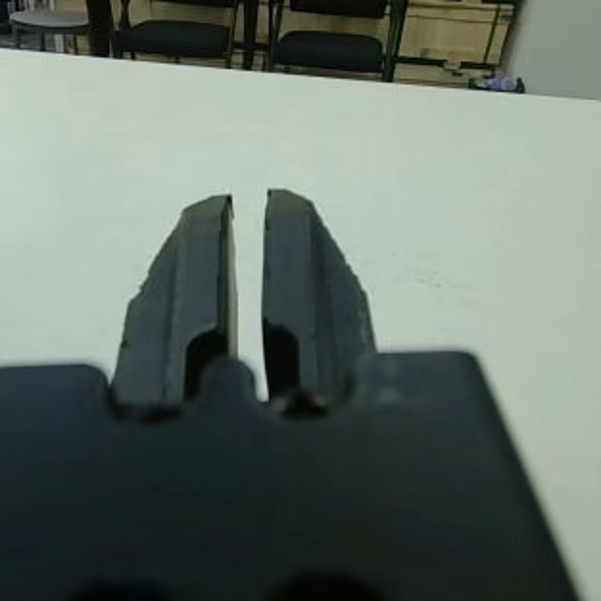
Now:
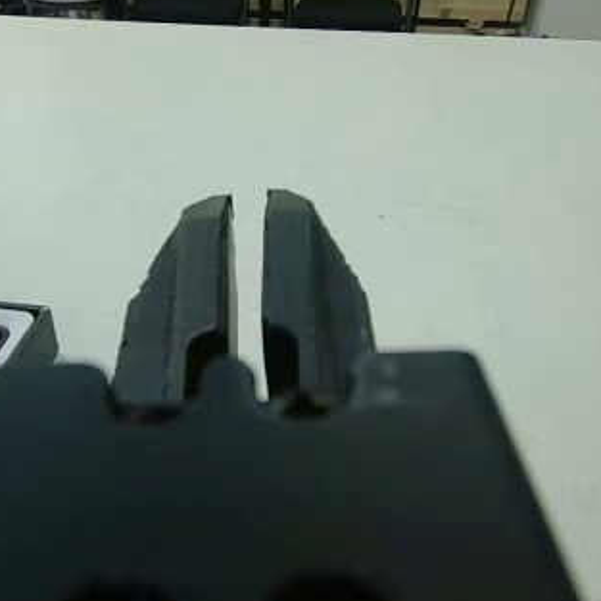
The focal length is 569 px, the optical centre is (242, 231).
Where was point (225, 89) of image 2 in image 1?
[205, 134]
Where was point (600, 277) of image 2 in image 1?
[563, 348]
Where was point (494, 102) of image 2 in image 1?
[467, 158]
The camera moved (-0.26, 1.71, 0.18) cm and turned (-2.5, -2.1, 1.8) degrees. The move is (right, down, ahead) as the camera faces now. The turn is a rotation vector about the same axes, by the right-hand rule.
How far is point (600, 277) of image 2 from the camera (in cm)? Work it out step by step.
Match in image 1: (563, 348)
Lens distortion: small
Without the rotation = (563, 348) rotated by (2.5, 2.1, -1.8) degrees = (592, 314)
Parallax in y = 314 - 277 = 37 px
Pixels from centre = 314 - 231 = 83 px
Depth = (focal length · move down - pixels from centre · move ahead) / parallax = (569 · 1.71 - 83 · 0.18) / 37 = (972.99 - 14.94) / 37 = 958.05 / 37 = 25.9 cm
